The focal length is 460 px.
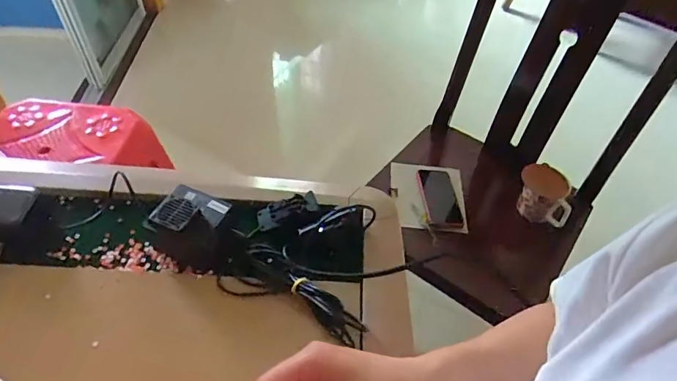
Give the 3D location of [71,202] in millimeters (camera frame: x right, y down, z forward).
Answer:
(-340, 15, 585)

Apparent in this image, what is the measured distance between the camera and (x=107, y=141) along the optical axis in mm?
886

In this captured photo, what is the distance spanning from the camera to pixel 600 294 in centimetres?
29.0

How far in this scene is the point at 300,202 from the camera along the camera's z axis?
21.86 inches

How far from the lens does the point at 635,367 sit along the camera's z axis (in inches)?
10.00

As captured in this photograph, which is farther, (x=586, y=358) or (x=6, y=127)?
(x=6, y=127)

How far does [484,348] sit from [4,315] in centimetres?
47.3

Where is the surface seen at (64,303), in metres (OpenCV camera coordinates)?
(-0.289, 0.120, 0.486)

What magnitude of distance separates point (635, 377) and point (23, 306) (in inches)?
21.37

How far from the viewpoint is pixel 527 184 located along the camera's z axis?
0.978m

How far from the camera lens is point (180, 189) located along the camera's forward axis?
0.544 meters

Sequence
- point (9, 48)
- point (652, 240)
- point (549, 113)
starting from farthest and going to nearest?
point (9, 48) → point (549, 113) → point (652, 240)

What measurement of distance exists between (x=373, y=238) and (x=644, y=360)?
347 mm

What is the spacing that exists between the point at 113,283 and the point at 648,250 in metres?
0.488

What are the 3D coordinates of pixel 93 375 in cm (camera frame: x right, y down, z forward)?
(-23.6, 17.8, 44.2)

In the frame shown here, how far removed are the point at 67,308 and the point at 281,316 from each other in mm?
226

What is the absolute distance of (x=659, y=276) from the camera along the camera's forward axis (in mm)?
261

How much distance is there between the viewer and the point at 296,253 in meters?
0.534

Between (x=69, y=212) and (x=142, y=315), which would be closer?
(x=142, y=315)

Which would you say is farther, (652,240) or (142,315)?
(142,315)

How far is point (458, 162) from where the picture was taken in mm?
1218

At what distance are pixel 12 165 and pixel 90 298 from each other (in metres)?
0.259

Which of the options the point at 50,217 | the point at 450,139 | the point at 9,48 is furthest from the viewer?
the point at 9,48
